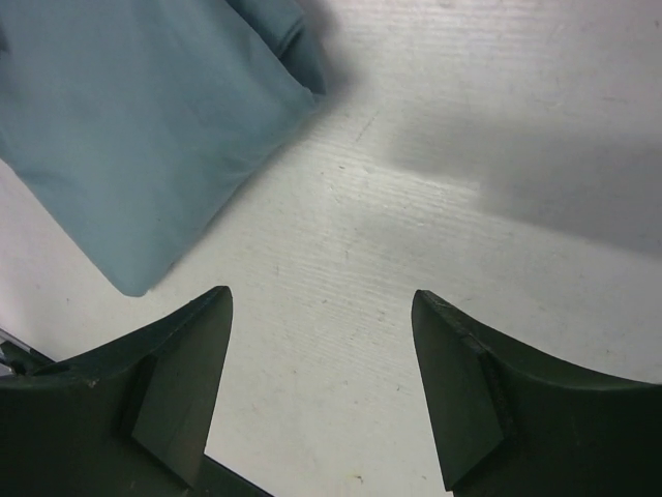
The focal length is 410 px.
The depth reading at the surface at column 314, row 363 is 28.1 centimeters.
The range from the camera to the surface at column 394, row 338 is 23.6 centimeters.
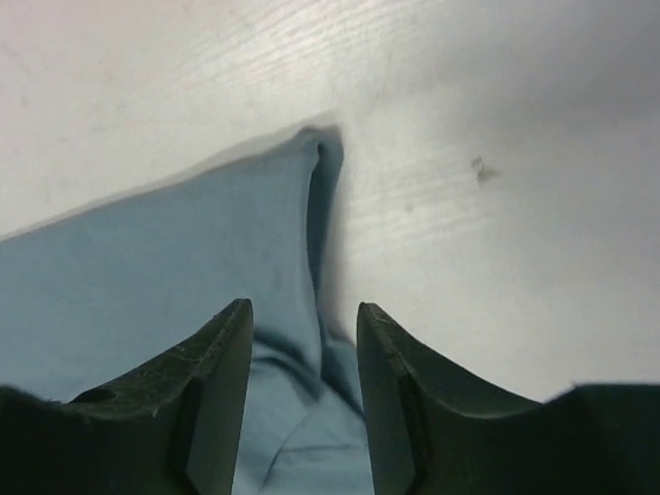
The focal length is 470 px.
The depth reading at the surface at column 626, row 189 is 19.0 centimeters.
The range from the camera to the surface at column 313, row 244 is 24.6 centimeters.
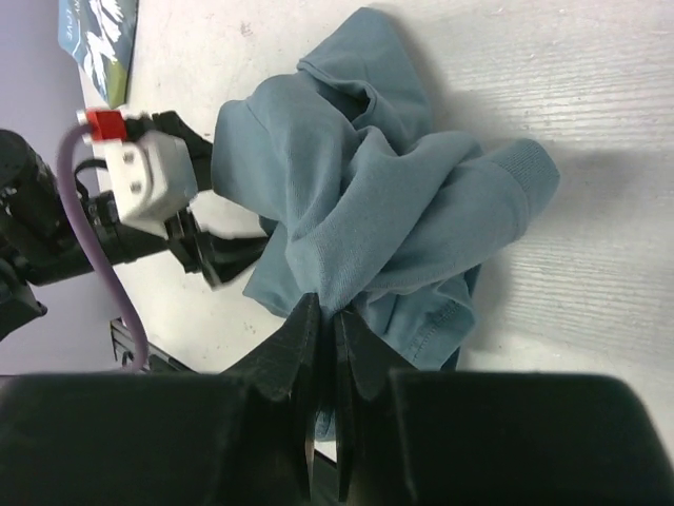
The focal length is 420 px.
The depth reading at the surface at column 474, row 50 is 25.6 centimeters.
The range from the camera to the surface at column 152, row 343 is 73.5 centimeters.
